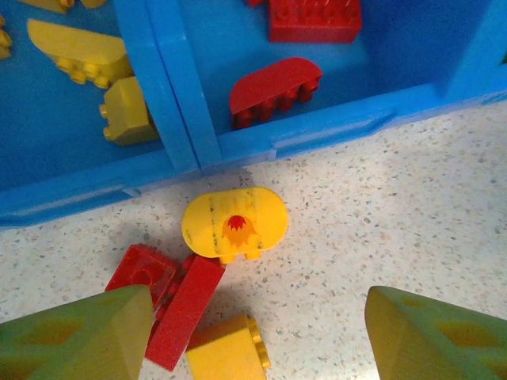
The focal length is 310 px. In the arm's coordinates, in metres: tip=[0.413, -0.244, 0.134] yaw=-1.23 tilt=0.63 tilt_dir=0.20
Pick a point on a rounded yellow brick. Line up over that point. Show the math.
Rounded yellow brick: pixel (234, 224)
Spot straight below the gripper: (241, 266)
Offset right in the picture ≈ -0.006 m
Offset up in the picture ≈ 0.027 m
Picture right, in the arm's axes = (cos(yaw), sin(yaw)) = (cos(-1.23), sin(-1.23)) = (0.334, -0.942)
Picture up, in the arm's axes = (-sin(yaw), cos(yaw)) = (0.942, 0.334)
Move = offset right × picture right + offset up × picture up = -0.006 × (0.334, -0.942) + 0.027 × (0.942, 0.334) = (0.023, 0.015) m
New position = tip + move = (0.413, -0.244) + (0.023, 0.015) = (0.436, -0.229) m
Length of the move = √(0.023² + 0.015²) = 0.027 m
Lined up already (within 0.02 m)? 0.027 ≥ 0.02, so no
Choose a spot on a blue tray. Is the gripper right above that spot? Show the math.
Blue tray: pixel (333, 127)
Spot straight below the gripper: (241, 266)
Offset right in the picture ≈ 0.046 m
Offset up in the picture ≈ 0.079 m
Picture right, in the arm's axes = (cos(yaw), sin(yaw)) = (cos(-1.23), sin(-1.23)) = (0.334, -0.942)
Picture up, in the arm's axes = (-sin(yaw), cos(yaw)) = (0.942, 0.334)
Move = offset right × picture right + offset up × picture up = 0.046 × (0.334, -0.942) + 0.079 × (0.942, 0.334) = (0.090, -0.017) m
New position = tip + move = (0.413, -0.244) + (0.090, -0.017) = (0.503, -0.261) m
Length of the move = √(0.090² + (-0.017)²) = 0.092 m
Lined up (within 0.02 m)? 0.092 ≥ 0.02, so no
